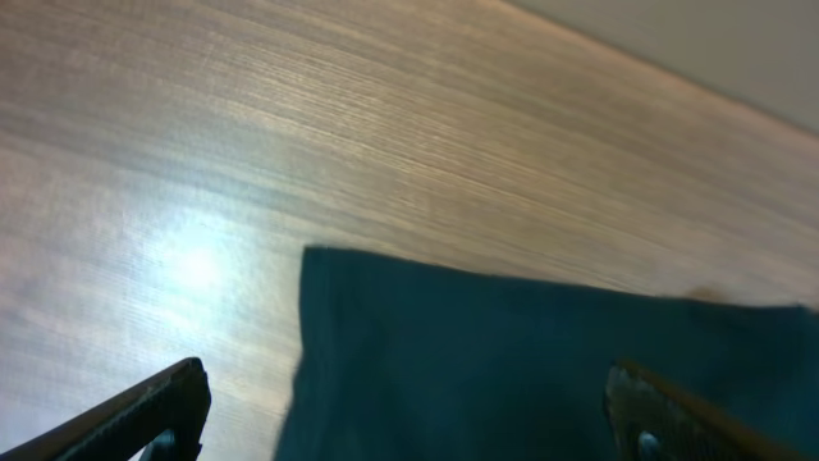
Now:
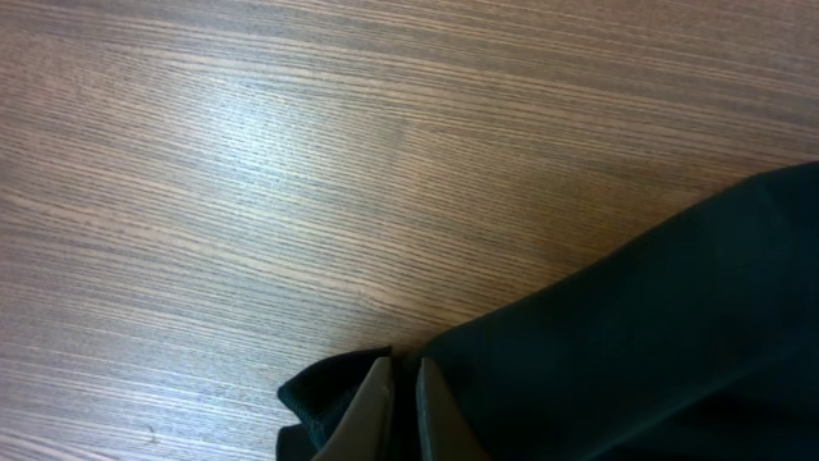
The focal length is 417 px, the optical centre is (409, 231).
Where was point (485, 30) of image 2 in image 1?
[441, 232]
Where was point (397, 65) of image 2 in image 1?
[377, 247]
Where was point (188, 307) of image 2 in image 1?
hidden
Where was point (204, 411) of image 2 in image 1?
out of view
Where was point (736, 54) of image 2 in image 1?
[600, 268]
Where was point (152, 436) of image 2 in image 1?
out of view
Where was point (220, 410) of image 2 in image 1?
out of view
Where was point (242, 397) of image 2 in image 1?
out of view
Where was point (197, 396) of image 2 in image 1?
out of view
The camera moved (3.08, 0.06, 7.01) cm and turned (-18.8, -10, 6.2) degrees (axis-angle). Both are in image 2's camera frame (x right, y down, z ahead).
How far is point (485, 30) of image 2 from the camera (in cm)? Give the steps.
In image 1: (441, 232)
Lens distortion: small
With the camera's turn undone = (441, 232) rotated by (18.8, 10, -6.2) degrees = (513, 80)
Disparity in y = 80 - 30 = 50 px
Pixels from centre = 80 - 231 = -151 px
Depth = (focal length * move down - pixels from centre * move ahead) / disparity = (417 * 0.06 - (-151) * 7.01) / 50 = (25.02 - (-1058.51)) / 50 = 1083.53 / 50 = 21.7 cm
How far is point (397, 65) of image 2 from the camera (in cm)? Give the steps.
In image 1: (377, 247)
Lens distortion: small
With the camera's turn undone = (377, 247) rotated by (18.8, 10, -6.2) degrees = (445, 106)
Disparity in x = 445 - 397 = 48 px
Pixels from centre = 445 - 409 = 36 px
Depth = (focal length * move right - pixels from centre * move ahead) / disparity = (417 * 3.08 - 36 * 7.01) / 48 = (1284.36 - 252.36) / 48 = 1032 / 48 = 21.5 cm
